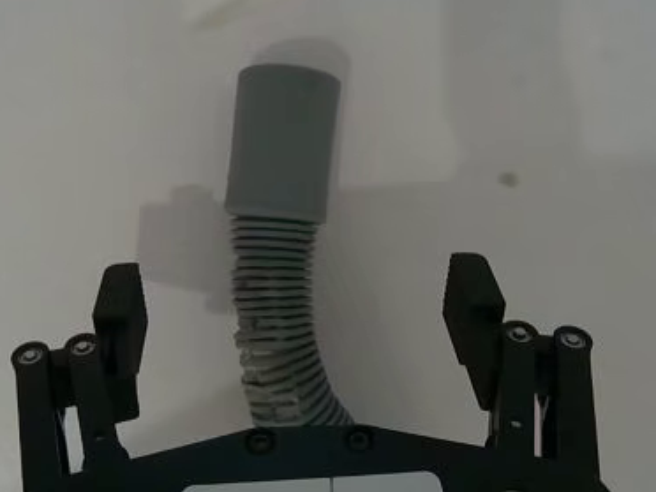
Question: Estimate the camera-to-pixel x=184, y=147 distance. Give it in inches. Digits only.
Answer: 8.1

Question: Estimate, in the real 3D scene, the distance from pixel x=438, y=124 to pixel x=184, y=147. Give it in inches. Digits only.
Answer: 3.0

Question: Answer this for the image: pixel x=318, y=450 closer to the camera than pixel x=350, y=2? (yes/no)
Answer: Yes

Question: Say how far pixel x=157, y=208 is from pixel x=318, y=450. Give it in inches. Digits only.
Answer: 4.4

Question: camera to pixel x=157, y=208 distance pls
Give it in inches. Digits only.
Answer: 8.1

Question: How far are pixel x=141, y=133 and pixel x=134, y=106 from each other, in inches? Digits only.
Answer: 0.3

